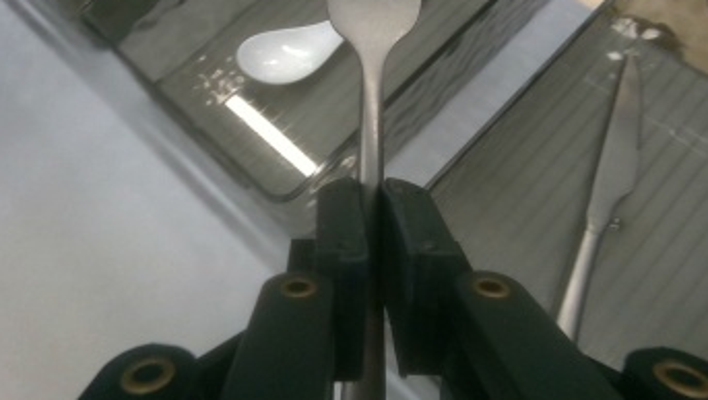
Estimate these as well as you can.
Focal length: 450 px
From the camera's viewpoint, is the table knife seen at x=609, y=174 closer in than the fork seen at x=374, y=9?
No
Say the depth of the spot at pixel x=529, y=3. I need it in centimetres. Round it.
27
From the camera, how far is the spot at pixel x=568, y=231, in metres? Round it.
0.25
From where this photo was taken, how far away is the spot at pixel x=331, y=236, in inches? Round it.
3
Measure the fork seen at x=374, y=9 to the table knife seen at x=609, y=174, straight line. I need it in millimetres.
215
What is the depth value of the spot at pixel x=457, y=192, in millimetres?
259
